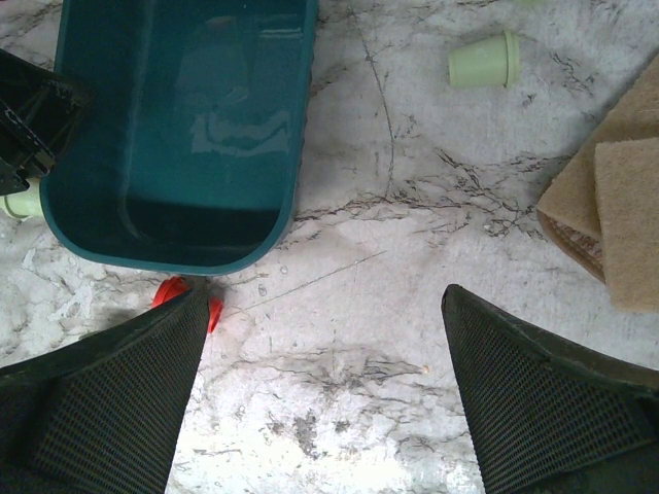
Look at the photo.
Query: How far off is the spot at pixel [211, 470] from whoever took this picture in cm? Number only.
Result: 29.6
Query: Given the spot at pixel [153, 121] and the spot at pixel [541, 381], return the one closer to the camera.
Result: spot at pixel [541, 381]
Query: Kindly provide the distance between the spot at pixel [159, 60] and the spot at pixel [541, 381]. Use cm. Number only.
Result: 34.2
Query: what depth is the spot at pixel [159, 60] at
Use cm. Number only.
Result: 31.5
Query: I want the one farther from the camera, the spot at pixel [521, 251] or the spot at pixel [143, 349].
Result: spot at pixel [521, 251]
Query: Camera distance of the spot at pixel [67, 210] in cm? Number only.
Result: 26.2
